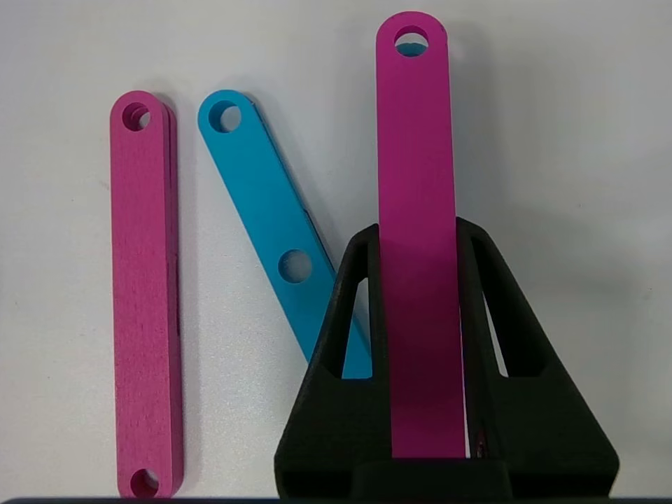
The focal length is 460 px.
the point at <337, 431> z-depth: 75 mm
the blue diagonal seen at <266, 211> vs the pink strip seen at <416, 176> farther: The blue diagonal
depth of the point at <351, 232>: 139 mm
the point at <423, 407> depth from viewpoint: 112 mm
